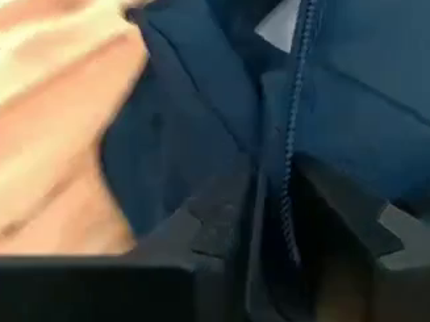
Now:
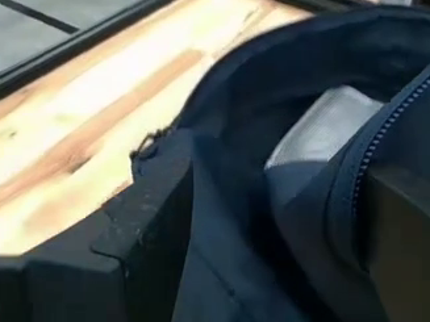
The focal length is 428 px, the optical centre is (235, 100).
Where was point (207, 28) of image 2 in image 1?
out of view
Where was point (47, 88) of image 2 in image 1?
out of view
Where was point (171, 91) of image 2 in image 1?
out of view
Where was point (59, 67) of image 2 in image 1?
out of view
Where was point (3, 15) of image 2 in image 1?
out of view
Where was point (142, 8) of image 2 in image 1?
out of view
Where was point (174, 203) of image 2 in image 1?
on the gripper
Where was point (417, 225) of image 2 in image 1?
on the gripper
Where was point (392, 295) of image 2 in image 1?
on the gripper
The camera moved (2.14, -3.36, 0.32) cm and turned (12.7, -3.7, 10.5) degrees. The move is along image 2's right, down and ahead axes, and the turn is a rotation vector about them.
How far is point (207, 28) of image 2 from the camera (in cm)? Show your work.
Match in image 1: out of view, so can't triangulate
Depth: about 63.4 cm
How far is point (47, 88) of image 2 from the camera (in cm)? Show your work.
Match in image 1: out of view, so can't triangulate
Depth: about 49.1 cm
